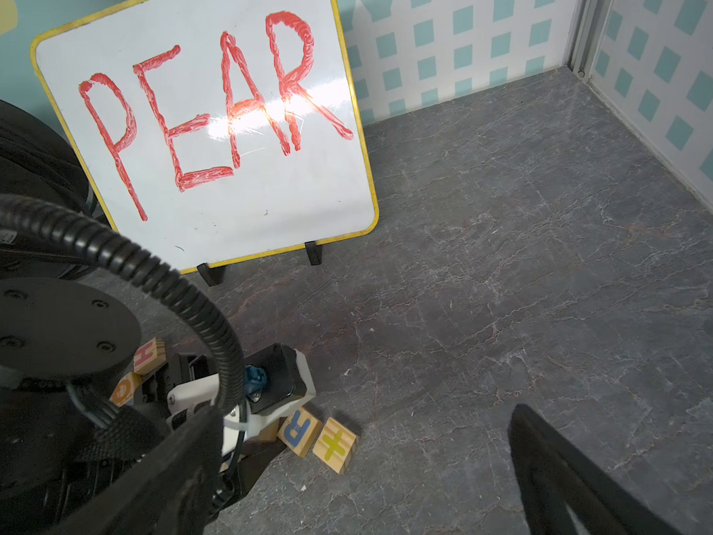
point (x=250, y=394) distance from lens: 18.6 cm
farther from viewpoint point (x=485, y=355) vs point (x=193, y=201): Point (x=193, y=201)
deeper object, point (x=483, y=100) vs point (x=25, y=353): Point (x=483, y=100)
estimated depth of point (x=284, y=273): 40.2 cm
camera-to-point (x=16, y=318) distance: 12.4 cm
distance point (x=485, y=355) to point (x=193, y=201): 37.6 cm
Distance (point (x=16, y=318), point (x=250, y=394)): 10.8 cm
